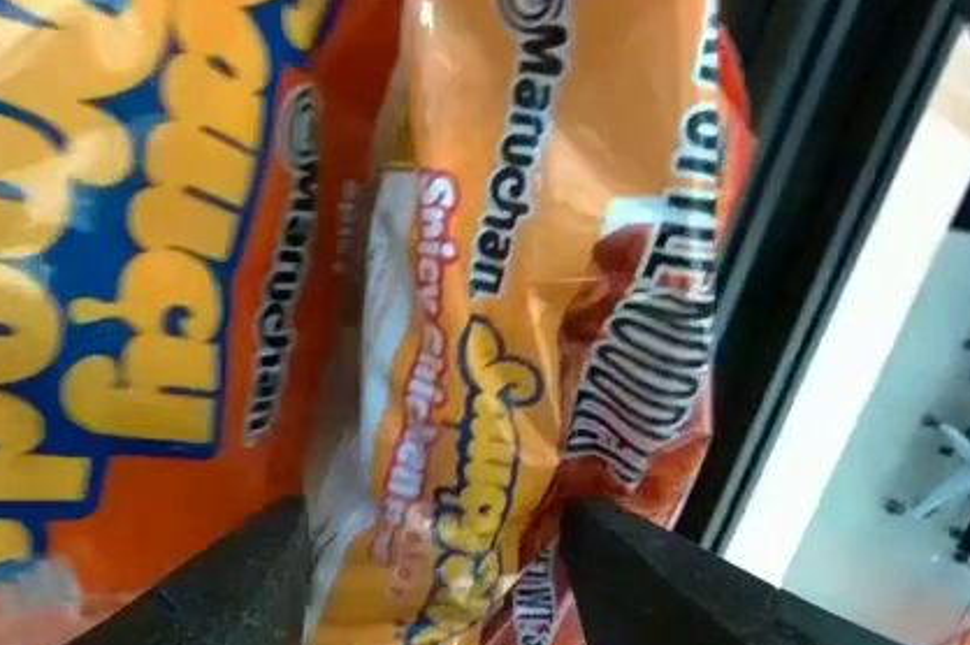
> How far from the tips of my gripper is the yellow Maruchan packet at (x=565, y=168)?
2.1 in
